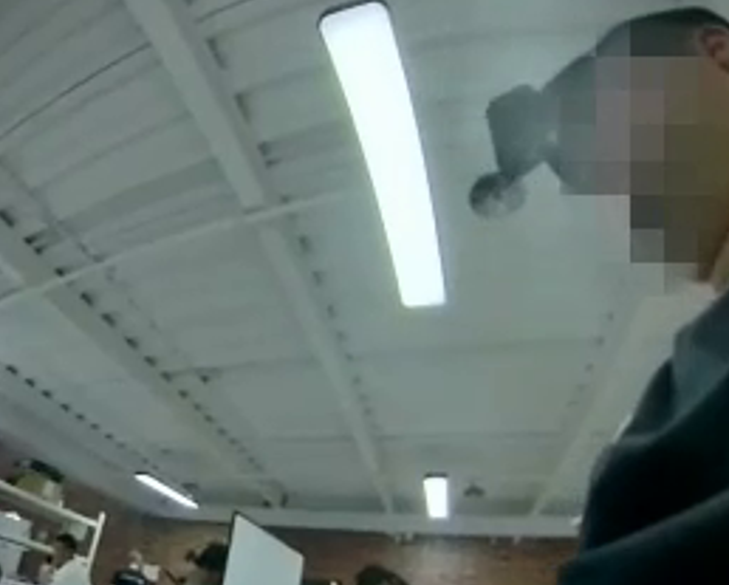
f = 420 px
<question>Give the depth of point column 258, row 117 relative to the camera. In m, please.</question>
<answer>1.76 m from the camera.</answer>
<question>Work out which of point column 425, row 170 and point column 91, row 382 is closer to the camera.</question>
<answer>Point column 425, row 170 is in front.</answer>
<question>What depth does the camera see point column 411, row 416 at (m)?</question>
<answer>The depth is 3.44 m.</answer>
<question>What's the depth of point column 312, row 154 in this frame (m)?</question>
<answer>Approximately 1.89 m.</answer>
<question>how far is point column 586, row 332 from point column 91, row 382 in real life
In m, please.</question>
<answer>Estimated: 3.67 m.</answer>
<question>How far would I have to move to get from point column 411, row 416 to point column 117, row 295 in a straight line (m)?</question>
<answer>Around 2.39 m, point to point.</answer>
